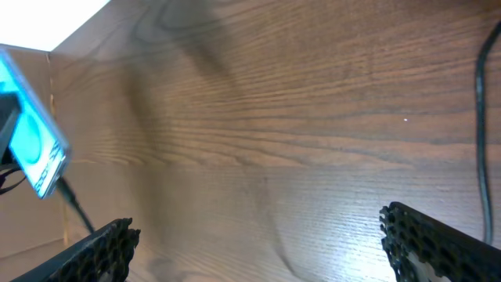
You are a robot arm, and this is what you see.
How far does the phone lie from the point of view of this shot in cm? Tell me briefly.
The phone has a depth from the camera of 22.3 centimeters.
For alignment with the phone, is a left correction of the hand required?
Yes
